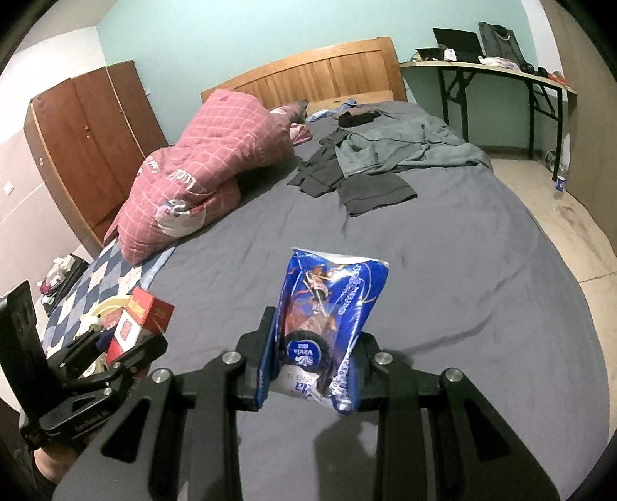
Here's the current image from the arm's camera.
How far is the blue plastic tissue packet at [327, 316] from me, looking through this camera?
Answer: Close to 9.4cm.
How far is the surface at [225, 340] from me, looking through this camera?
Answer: Close to 28.9cm.
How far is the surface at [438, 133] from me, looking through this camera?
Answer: Close to 60.0cm.
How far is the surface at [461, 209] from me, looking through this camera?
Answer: Close to 32.6cm.
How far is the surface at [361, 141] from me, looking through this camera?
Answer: Close to 52.6cm.
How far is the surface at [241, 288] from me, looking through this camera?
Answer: Close to 35.8cm.
